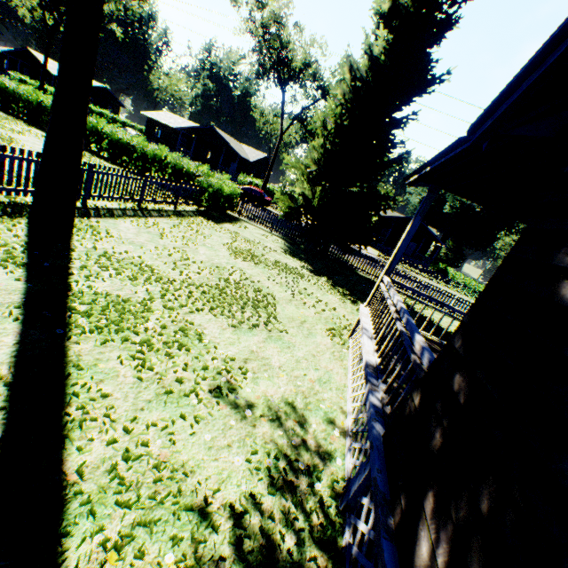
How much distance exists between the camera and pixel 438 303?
289 inches

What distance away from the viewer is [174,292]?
6.50 m

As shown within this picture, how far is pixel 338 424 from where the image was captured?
4699 millimetres

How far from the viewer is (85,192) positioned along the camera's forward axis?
9086 mm

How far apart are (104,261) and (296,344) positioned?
4.72 meters

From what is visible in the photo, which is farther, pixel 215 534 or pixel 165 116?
pixel 165 116

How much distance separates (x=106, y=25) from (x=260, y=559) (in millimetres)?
60326

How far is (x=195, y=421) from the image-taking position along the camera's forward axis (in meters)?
3.65

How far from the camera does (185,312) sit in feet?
19.4

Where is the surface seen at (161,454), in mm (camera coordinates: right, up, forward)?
(-1339, -1874, 3115)

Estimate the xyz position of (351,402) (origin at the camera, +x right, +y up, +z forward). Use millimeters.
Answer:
(1232, -2179, 5223)

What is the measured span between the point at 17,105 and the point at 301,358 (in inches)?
1088

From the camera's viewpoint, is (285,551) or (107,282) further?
(107,282)

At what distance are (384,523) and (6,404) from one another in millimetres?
3805

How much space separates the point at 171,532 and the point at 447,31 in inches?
808

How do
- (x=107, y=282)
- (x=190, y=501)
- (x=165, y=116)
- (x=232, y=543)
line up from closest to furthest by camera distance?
(x=232, y=543), (x=190, y=501), (x=107, y=282), (x=165, y=116)

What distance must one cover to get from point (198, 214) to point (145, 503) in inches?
557

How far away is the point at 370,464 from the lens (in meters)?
2.88

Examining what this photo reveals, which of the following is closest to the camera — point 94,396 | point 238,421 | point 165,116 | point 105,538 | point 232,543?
point 105,538

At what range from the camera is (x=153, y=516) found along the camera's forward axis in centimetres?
259

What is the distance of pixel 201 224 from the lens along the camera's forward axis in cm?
1343

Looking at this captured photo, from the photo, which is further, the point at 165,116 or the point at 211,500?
the point at 165,116

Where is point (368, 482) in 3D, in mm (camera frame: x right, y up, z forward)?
(938, -2195, 3143)
